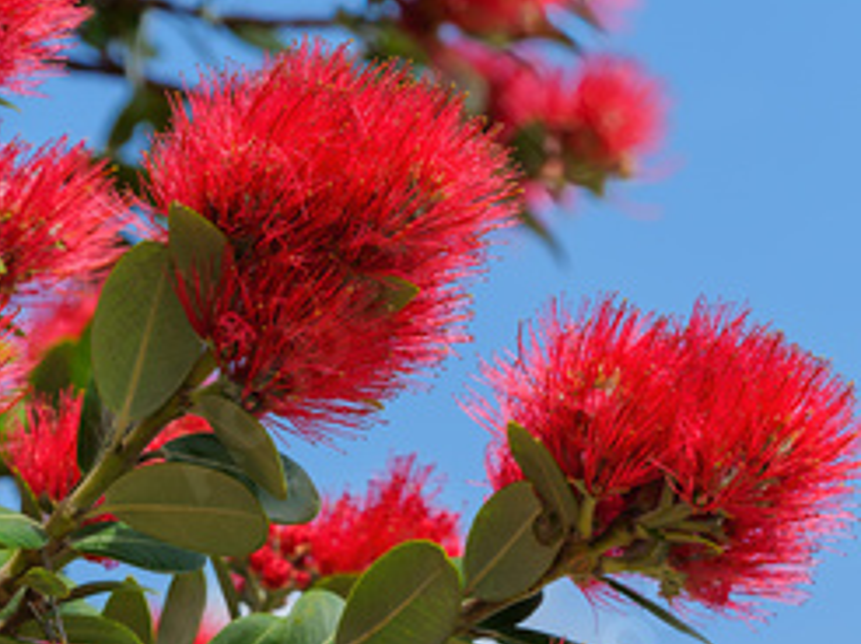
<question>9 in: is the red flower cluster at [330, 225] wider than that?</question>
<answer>No</answer>
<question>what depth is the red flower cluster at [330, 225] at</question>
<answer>Roughly 85.0 cm</answer>
